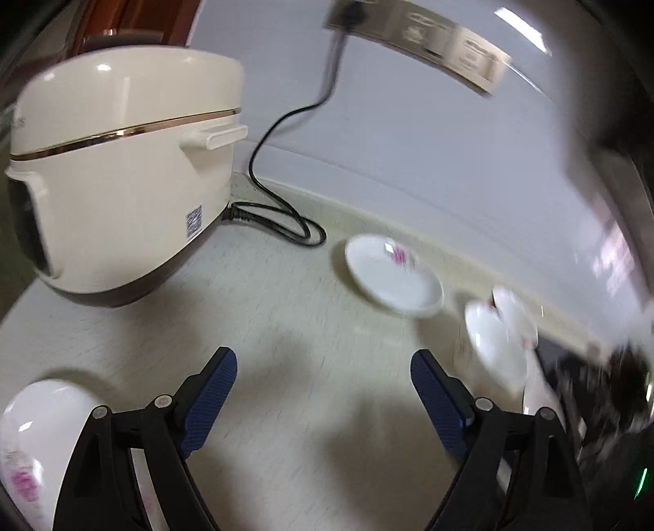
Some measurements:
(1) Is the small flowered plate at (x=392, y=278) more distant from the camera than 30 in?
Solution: no
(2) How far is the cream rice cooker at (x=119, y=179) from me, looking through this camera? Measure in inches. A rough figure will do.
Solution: 4 in from the camera.
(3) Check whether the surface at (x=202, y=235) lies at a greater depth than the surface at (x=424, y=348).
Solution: no
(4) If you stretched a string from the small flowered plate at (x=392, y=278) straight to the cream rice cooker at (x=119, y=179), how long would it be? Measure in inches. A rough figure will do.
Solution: I get 13 in.
